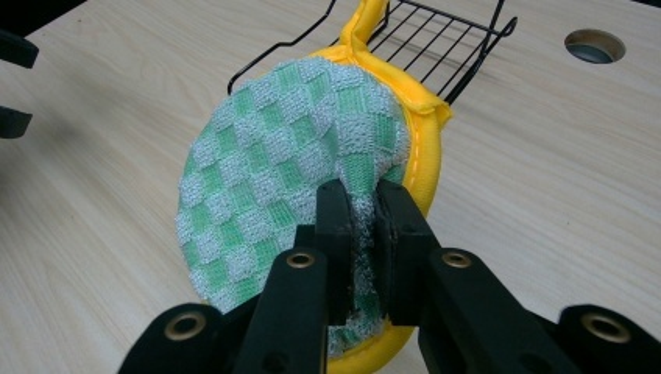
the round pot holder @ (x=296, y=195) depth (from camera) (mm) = 118
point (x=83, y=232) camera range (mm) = 267
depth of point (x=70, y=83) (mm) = 362
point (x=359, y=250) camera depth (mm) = 94
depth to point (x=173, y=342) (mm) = 55
